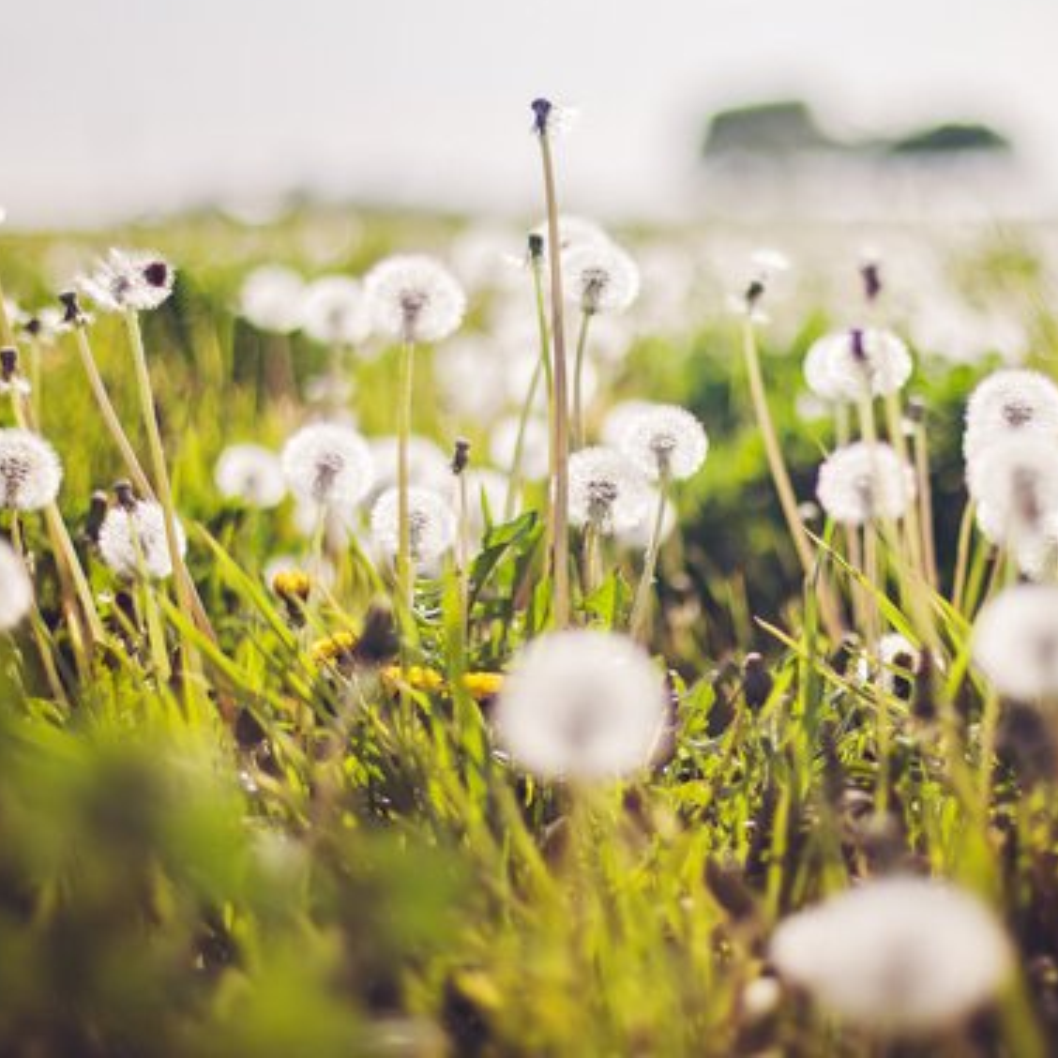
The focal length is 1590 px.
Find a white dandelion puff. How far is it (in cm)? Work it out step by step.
Position in the image: (896, 955)
Edges: (772, 952), (1011, 958)
Size in pixels = √((1011 − 772)² + (958 − 952)²) = 239 px
Actual size ≈ 4.5 cm
Depth = focal length × actual size ÷ size in pixels = 1590 × 4.5 ÷ 239 = 29.9 cm
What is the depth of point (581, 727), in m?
0.367
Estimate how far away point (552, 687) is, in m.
0.372
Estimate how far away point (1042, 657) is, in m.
0.346
